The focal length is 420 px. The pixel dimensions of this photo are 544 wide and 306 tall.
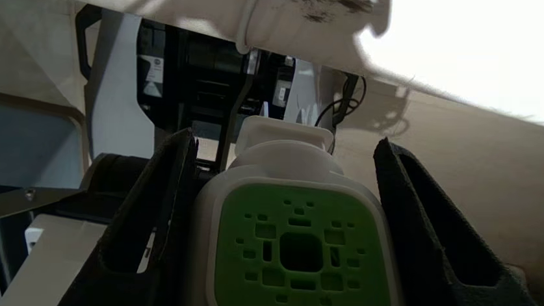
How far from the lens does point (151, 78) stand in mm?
965

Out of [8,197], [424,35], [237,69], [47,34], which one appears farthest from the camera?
[47,34]

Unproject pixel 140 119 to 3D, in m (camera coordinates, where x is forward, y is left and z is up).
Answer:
(0.991, 0.317, 0.080)

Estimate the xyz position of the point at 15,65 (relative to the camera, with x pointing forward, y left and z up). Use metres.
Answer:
(1.230, 0.777, 0.264)

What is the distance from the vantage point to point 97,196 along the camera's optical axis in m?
0.417

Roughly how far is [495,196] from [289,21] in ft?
4.564

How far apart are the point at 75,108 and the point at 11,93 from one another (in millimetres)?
210

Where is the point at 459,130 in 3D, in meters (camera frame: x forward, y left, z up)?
(1.302, -0.566, 0.067)

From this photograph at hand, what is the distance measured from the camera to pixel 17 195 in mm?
396

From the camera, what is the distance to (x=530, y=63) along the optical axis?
301 millimetres

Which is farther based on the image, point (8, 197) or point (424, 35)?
point (8, 197)

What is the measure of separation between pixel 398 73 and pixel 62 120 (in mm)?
1228

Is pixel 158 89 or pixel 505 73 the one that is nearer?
pixel 505 73

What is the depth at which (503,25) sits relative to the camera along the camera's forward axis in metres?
0.287

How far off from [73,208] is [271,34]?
251mm

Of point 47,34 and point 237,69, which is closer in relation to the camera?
point 237,69

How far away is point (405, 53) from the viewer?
30.2cm

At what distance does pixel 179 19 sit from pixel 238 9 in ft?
0.143

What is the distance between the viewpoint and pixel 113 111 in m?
0.981

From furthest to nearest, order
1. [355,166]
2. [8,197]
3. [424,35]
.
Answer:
[355,166]
[8,197]
[424,35]

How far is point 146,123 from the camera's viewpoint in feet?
3.266

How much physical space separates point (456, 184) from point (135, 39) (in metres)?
1.116

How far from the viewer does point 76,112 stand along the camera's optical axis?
4.333 feet
